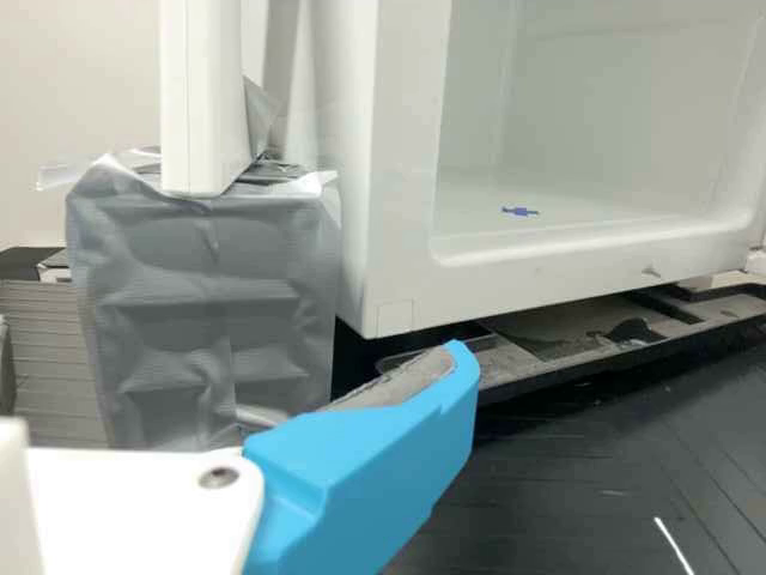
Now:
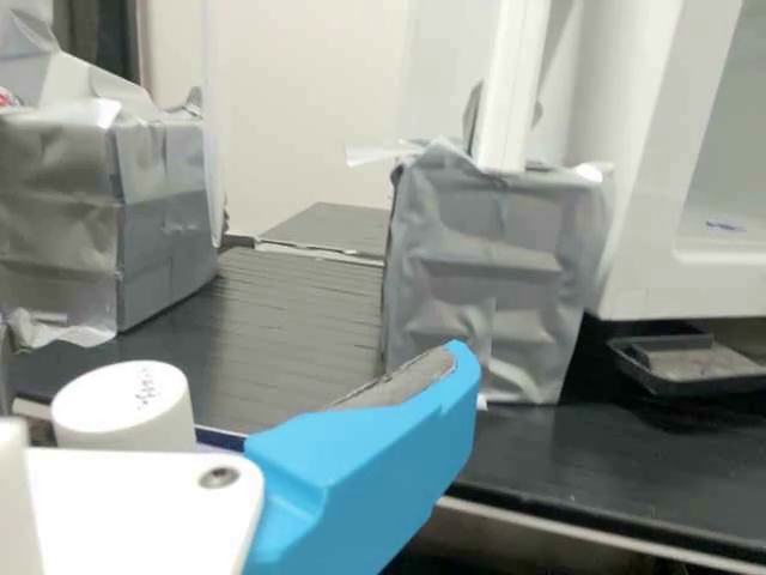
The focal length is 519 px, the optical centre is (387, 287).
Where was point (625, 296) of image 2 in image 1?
[388, 311]
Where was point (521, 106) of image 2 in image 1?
[200, 112]
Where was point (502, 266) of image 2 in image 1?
[226, 301]
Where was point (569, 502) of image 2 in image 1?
out of view
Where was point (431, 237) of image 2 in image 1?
[125, 279]
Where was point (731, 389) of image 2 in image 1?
[498, 398]
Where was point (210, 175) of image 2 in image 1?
out of view
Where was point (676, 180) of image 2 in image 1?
[418, 181]
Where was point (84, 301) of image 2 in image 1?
out of view
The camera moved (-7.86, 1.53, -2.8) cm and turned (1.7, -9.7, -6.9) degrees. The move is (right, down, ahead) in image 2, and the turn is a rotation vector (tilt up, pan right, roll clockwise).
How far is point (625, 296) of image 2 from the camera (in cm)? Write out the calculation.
Same point in image 1: (388, 311)
Lens distortion: small
Corrected for the turn = (388, 311) rotated by (-1.7, 9.7, 6.9) degrees = (473, 332)
Parallax in x = 473 - 625 = -152 px
Pixels from centre = 473 - 387 = 86 px
Depth = (focal length * move right - pixels from centre * move ahead) / parallax = (519 * (-7.86) - 86 * (-2.8)) / (-152) = (-4079.34 - (-240.8)) / (-152) = -3838.54 / (-152) = 25.3 cm
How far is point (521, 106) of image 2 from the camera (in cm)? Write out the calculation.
Same point in image 1: (200, 112)
Lens distortion: small
Corrected for the turn = (200, 112) rotated by (-1.7, 9.7, 6.9) degrees = (315, 121)
Parallax in x = 315 - 521 = -206 px
Pixels from centre = 315 - 387 = -72 px
Depth = (focal length * move right - pixels from centre * move ahead) / parallax = (519 * (-7.86) - (-72) * (-2.8)) / (-206) = (-4079.34 - 201.6) / (-206) = -4280.94 / (-206) = 20.8 cm
